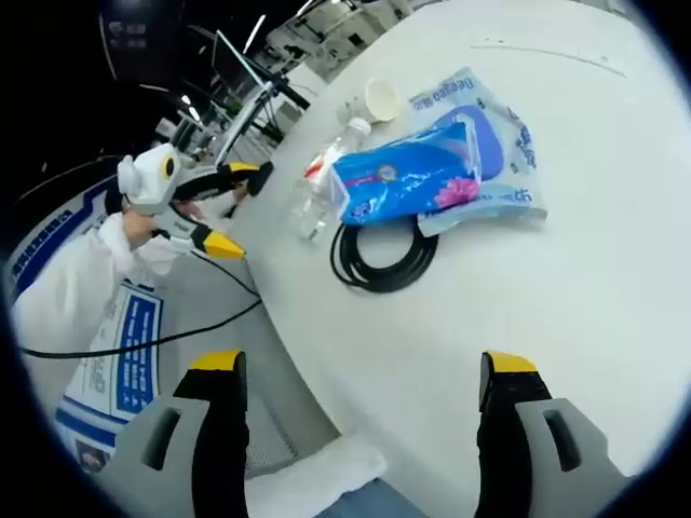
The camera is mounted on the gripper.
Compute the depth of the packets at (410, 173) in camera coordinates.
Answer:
The packets at (410, 173) sits about 19.2 centimeters away.
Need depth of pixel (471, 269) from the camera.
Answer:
That's 16.1 centimeters.
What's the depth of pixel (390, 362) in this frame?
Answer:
Its depth is about 17.5 centimeters.
